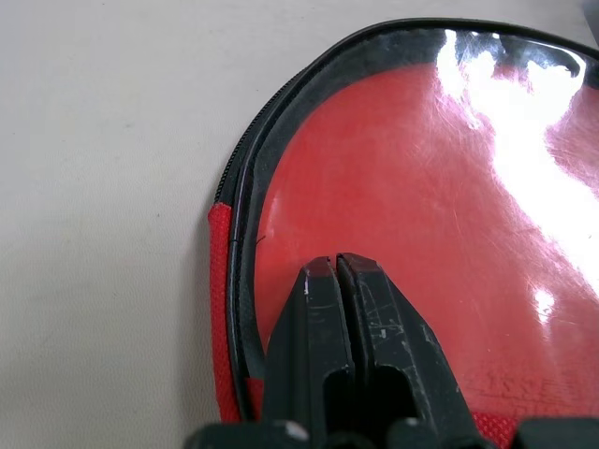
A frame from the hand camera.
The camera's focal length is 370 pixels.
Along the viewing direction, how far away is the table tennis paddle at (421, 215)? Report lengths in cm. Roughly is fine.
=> About 12 cm.
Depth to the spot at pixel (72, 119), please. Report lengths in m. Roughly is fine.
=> Maybe 0.13 m.
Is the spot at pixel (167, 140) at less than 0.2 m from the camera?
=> yep
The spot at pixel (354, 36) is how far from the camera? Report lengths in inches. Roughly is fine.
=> 6 in, roughly.
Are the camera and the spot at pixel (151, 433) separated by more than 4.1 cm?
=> yep
